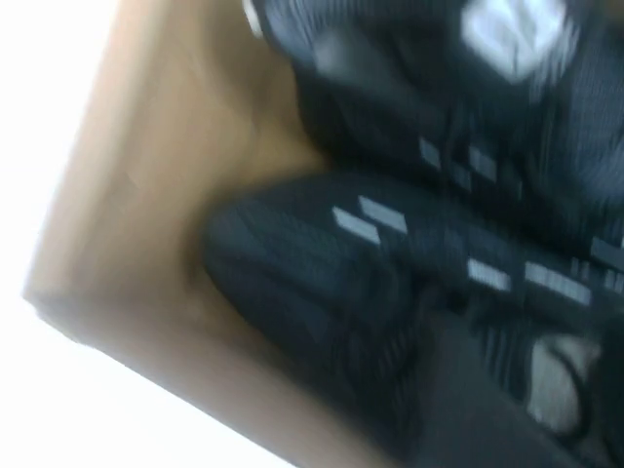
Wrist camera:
Compute the norm of the vector from pixel (42,65) to pixel (153,446).
A. 153 mm B. 289 mm
B. 289 mm
need distance pixel (22,435) to pixel (34,408)
Give it in mm.
21 mm.
closer one? pixel (42,65) / pixel (157,442)
A. pixel (157,442) B. pixel (42,65)
A. pixel (157,442)
Quick one: depth of pixel (24,439)?
A. 641 mm B. 1620 mm C. 404 mm D. 1019 mm
C. 404 mm
Please report the distance between the lens and pixel (21,177).
A. 2173 mm B. 747 mm C. 438 mm D. 1274 mm
C. 438 mm
How far off is pixel (157,442) from pixel (24,439)?
A. 108 mm B. 413 mm C. 211 mm D. 55 mm
A. 108 mm
Distance from camera to pixel (22,435): does it exceed 900 mm?
A. No B. Yes
A. No
Work out how far pixel (153,446) is from the camera's viewpoint.
A. 662 mm B. 365 mm
B. 365 mm
